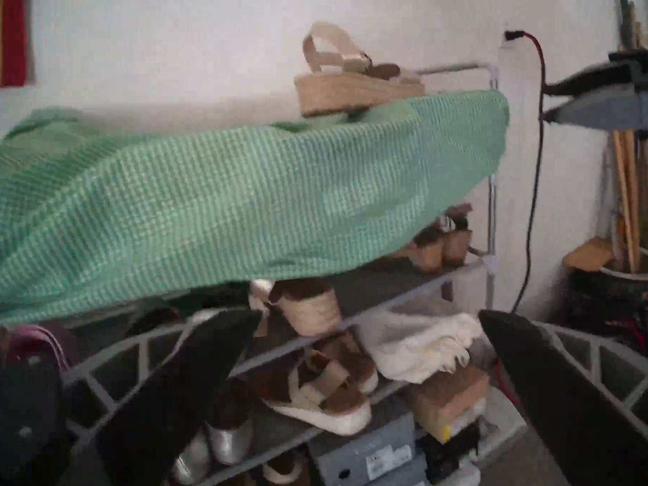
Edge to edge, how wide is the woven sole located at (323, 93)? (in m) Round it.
About 0.05 m

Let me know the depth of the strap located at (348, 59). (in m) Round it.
About 0.46 m

